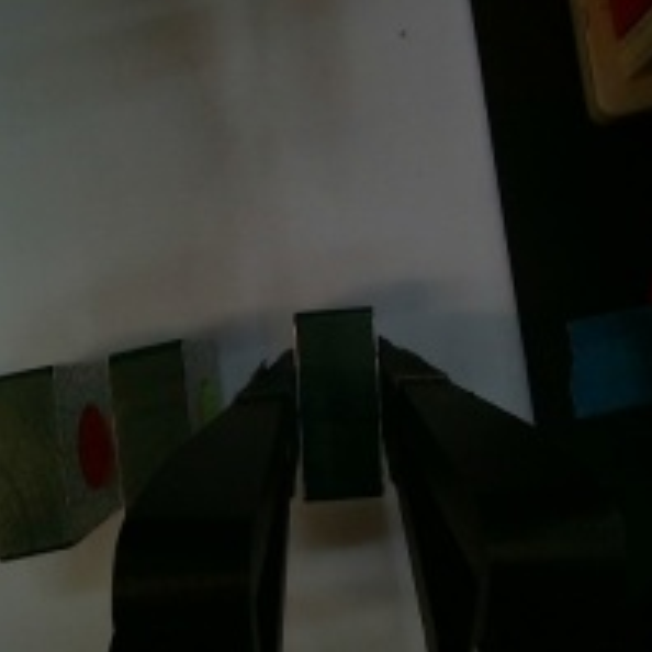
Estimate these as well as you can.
Q1. Next: depth of the surface at (x=156, y=93) minus depth of the surface at (x=209, y=426). Answer in a sentence.
A1. It's 7.0 centimetres deeper.

Q2. Next: depth of the surface at (x=126, y=235) minus depth of the surface at (x=232, y=462). Answer in a sentence.
A2. It's 8.1 centimetres deeper.

Q3. Next: depth of the surface at (x=261, y=228) minus depth of the surface at (x=505, y=426). Answer in a sentence.
A3. It's 7.2 centimetres deeper.

Q4. How much distance lies between the surface at (x=505, y=426) and the surface at (x=209, y=426), point to point? Tell me briefly.
A4. 5.5 centimetres

Q5. Give the depth of the surface at (x=27, y=255) relative to the camera. Tell me briefly.
A5. 17.0 centimetres, roughly.

